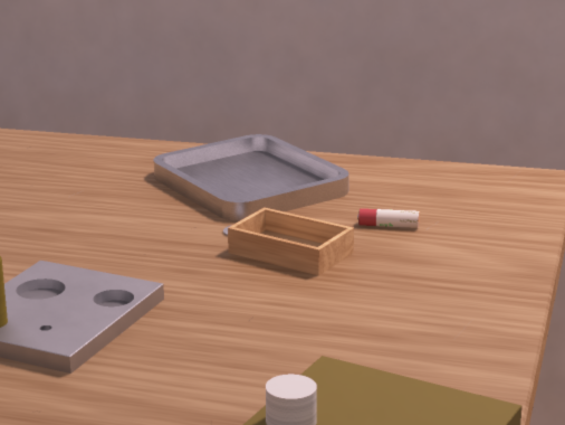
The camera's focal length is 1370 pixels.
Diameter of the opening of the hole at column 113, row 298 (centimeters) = 3.1 cm
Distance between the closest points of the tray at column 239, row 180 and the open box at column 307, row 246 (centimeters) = 3.0 cm
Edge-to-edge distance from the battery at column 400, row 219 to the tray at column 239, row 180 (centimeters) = 5.6 cm
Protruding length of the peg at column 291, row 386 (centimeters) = 2.4 cm
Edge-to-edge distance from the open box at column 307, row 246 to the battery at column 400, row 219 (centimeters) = 4.9 cm
